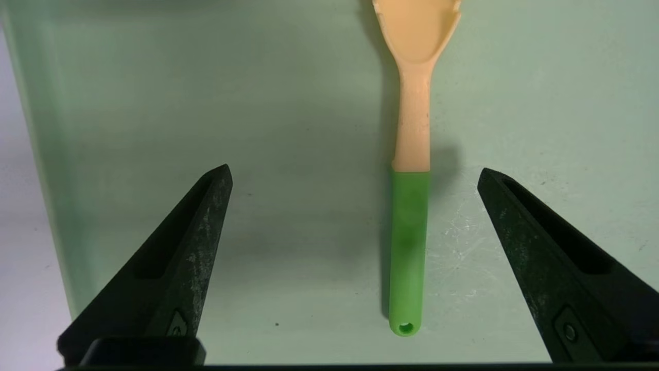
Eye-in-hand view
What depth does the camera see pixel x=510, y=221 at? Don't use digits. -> one hundred millimetres
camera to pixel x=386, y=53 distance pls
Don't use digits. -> one hundred thirty-three millimetres
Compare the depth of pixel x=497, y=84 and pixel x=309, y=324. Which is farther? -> pixel x=309, y=324
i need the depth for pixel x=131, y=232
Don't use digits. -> one hundred forty-nine millimetres
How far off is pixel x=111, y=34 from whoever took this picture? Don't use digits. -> one hundred thirty-three millimetres
